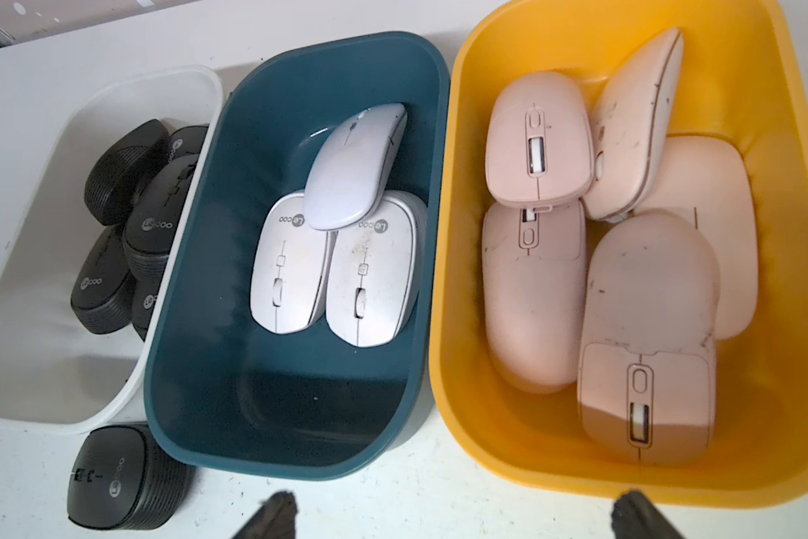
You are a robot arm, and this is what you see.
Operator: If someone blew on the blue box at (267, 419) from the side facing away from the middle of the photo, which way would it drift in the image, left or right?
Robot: right
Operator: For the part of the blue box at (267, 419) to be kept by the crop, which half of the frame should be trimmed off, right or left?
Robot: right
